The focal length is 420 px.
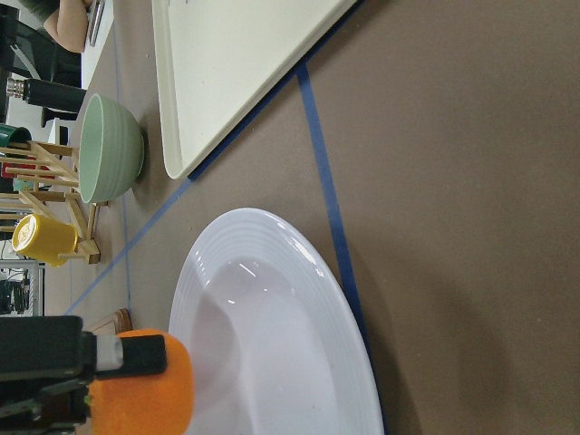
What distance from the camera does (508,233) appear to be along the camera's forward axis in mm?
159

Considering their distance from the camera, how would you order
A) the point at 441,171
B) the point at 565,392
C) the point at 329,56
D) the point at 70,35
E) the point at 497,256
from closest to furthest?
the point at 565,392
the point at 497,256
the point at 441,171
the point at 329,56
the point at 70,35

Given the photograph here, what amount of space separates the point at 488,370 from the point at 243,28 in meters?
0.29

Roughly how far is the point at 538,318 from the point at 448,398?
53 mm

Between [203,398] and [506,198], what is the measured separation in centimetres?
24.5

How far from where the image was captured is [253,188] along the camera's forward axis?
1.015ft

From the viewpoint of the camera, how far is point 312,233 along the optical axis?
252mm

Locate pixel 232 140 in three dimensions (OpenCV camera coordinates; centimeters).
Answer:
(-4.7, -6.1, 33.8)

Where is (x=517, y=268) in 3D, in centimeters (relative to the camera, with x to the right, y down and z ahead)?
(8.5, 2.0, 15.6)

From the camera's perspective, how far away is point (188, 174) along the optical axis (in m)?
0.39

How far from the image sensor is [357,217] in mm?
223

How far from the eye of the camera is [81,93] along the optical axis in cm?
120.0

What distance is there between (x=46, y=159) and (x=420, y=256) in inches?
30.65

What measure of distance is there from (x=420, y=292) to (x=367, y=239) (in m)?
0.04

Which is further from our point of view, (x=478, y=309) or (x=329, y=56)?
(x=329, y=56)

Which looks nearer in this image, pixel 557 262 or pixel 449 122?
pixel 557 262

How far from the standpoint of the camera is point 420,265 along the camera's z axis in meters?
0.19

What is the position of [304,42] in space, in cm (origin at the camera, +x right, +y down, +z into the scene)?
(0.9, -10.4, 24.9)

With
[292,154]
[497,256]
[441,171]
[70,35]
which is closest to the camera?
[497,256]

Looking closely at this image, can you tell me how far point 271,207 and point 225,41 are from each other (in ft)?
0.52

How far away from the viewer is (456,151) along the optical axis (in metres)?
0.18

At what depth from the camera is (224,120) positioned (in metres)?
0.35

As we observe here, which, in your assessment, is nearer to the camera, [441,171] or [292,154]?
[441,171]
